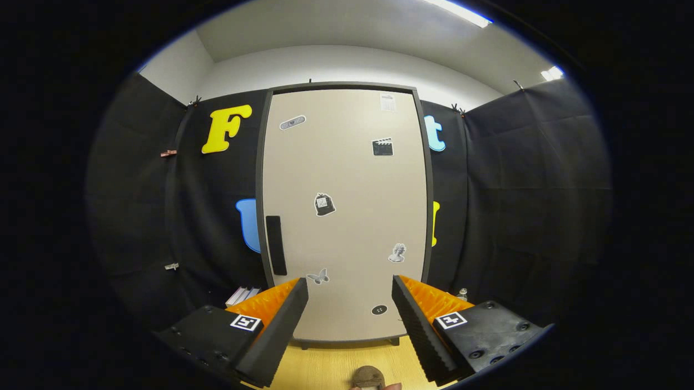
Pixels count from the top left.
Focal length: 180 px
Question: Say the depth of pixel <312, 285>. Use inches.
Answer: roughly 14 in

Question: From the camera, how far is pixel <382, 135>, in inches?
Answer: roughly 15 in

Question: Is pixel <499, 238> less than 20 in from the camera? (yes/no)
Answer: no

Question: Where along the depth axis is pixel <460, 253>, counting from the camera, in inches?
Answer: roughly 36 in

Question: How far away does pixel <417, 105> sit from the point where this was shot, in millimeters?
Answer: roughly 391 mm

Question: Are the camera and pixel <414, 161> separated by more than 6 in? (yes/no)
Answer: yes

